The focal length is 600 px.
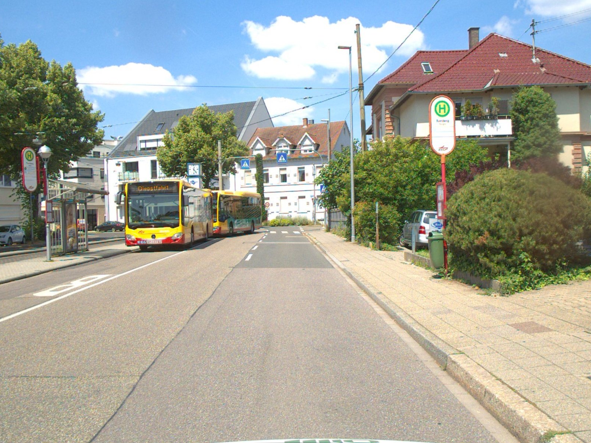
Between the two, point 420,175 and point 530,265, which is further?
point 420,175

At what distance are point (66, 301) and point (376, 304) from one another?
556cm

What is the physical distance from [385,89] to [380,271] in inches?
971

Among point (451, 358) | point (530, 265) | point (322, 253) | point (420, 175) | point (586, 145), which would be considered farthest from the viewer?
point (586, 145)

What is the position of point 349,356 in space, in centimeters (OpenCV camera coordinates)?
(59, 140, 653)

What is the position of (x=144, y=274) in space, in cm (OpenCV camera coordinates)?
(-394, 132, 1564)

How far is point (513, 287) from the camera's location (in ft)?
31.3

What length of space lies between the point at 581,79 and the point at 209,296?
29.0 metres

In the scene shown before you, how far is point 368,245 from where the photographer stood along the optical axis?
24056 mm

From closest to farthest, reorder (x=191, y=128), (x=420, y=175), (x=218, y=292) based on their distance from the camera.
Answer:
(x=218, y=292) → (x=420, y=175) → (x=191, y=128)

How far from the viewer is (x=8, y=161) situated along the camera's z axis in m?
45.6

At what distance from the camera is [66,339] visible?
24.6 feet

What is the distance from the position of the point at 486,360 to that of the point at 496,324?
1.62 metres

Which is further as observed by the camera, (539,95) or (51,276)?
(539,95)

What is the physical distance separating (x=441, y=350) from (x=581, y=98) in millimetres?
30299

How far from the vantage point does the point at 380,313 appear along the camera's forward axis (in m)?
9.39

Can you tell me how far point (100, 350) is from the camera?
6.84 m

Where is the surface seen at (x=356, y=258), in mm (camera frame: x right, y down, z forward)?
(2014, 1167, 19797)

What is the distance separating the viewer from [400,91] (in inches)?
1444

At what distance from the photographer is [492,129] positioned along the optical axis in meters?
29.9

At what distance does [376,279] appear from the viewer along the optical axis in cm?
1302

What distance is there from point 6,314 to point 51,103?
35591 mm

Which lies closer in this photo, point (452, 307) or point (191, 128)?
point (452, 307)
